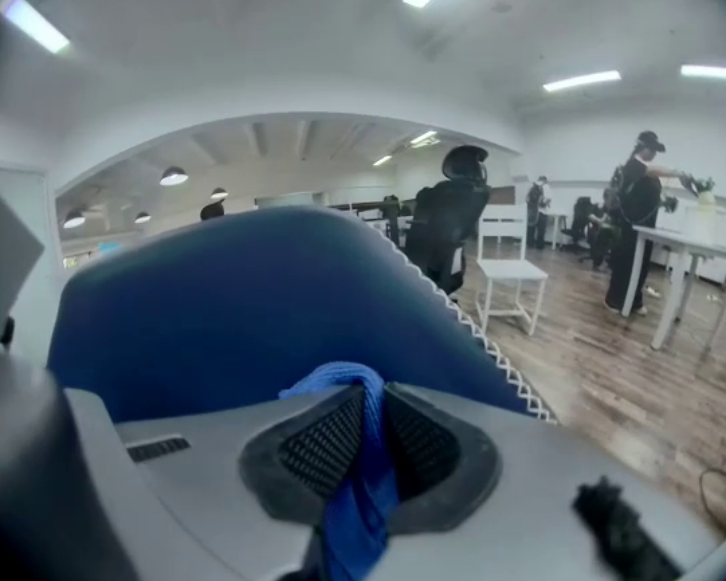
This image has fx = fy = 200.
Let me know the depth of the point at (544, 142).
Its depth is about 8.7ft.
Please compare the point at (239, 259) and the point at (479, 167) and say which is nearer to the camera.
The nearer one is the point at (239, 259).
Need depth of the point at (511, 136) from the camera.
It's roughly 9.8ft from the lens.
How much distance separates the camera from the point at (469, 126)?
8.6ft.
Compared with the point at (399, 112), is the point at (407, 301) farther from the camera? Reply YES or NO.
NO
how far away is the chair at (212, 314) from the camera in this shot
0.3ft from the camera.
